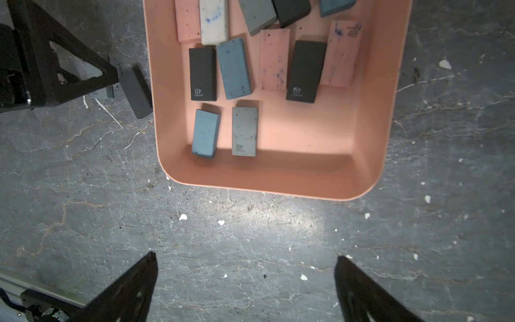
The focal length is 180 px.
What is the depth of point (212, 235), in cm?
22.8
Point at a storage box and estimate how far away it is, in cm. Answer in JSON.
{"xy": [322, 142], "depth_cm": 17.5}
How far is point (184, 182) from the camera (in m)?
0.174
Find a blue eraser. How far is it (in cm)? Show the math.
Location: (231, 56)
Endpoints: (221, 71), (247, 66)
Size in pixels = sqrt((247 - 221)^2 + (71 - 66)^2) = 26 px
Real size: about 2.5 cm
Distance from the camera = focal length * real size / size in pixels = 180 * 2.5 / 26 = 17.3 cm
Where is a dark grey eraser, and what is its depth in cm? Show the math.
Location: (244, 114)
Endpoints: (232, 131), (256, 131)
Size in pixels = 256 - 232 = 24 px
Real size: about 2.5 cm
Distance from the camera = focal length * real size / size in pixels = 180 * 2.5 / 24 = 18.8 cm
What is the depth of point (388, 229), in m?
0.180
